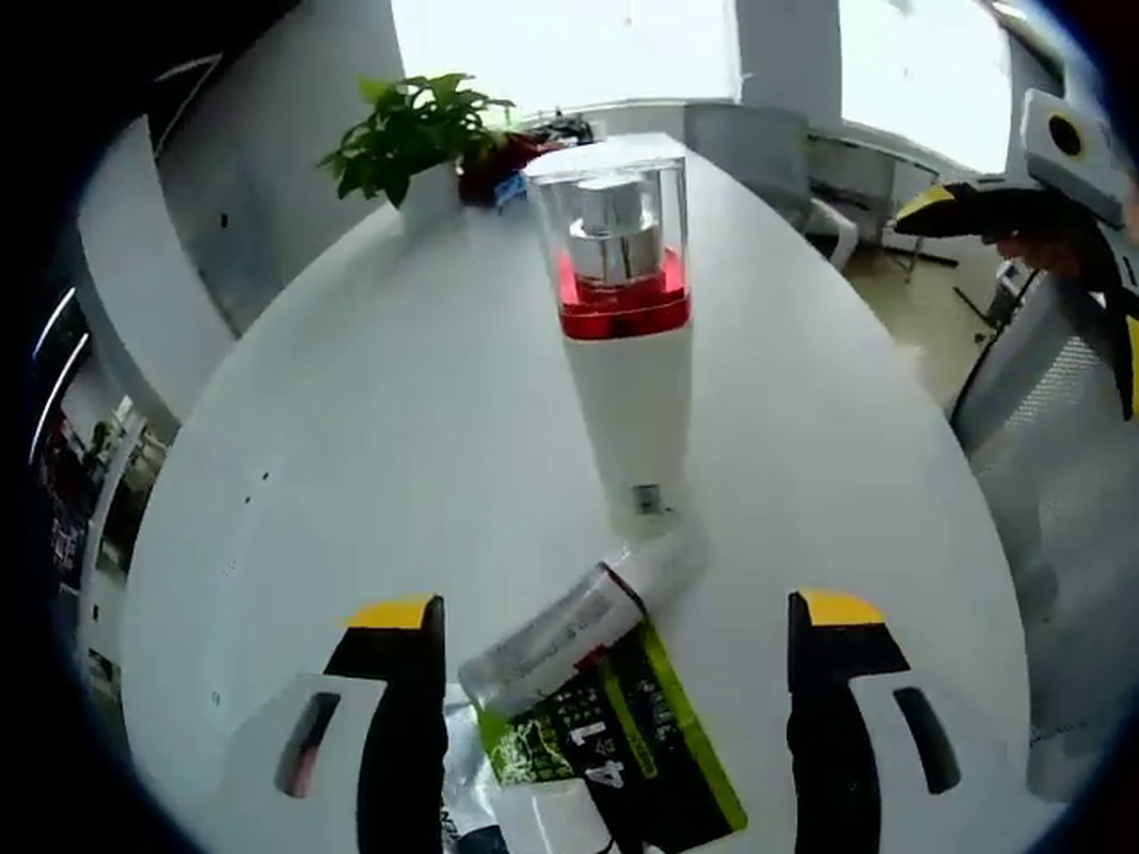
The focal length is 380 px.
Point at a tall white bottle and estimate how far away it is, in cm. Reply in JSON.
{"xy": [611, 203], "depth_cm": 7.7}
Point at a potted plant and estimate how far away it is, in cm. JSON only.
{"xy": [385, 155], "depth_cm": 43.6}
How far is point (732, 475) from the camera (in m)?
0.20
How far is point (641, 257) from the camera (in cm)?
9.0
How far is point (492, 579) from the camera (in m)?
0.18
